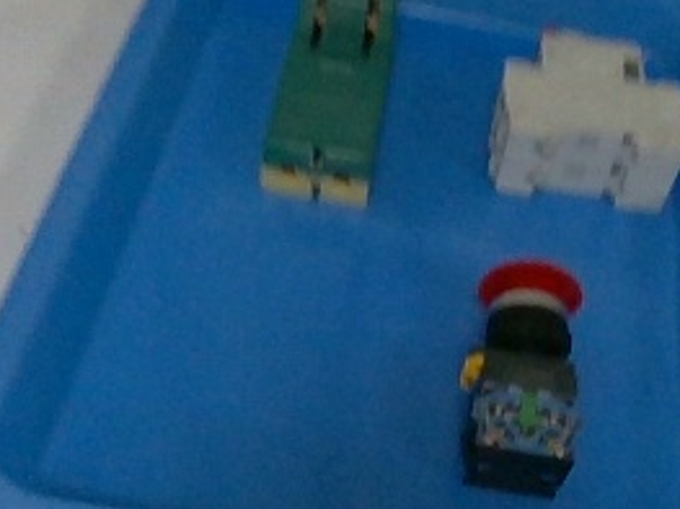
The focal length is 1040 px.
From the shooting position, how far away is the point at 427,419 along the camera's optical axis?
0.370 metres

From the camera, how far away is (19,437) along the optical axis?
1.075 ft

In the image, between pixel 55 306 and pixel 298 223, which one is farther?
pixel 298 223

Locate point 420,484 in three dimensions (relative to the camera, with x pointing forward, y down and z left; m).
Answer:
(0.352, 0.080, -0.028)

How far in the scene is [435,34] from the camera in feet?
1.673

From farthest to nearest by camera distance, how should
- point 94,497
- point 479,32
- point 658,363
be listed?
1. point 479,32
2. point 658,363
3. point 94,497

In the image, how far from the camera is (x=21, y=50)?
0.474m

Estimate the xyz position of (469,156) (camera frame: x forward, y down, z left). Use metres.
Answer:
(0.458, -0.043, -0.058)

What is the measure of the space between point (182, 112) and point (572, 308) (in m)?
0.191

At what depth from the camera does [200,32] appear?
18.85 inches

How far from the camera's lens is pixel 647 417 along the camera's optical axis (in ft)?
1.244

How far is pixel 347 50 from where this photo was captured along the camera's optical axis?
44.8cm

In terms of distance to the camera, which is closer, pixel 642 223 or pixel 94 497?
pixel 94 497

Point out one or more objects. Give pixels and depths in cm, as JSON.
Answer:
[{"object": "button", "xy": [520, 396], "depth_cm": 33.7}]

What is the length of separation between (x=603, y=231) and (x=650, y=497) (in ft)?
0.412

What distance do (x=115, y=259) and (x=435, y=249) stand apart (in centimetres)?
12.6

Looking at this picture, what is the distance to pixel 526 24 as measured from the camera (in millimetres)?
508

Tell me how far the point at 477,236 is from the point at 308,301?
7.9 centimetres
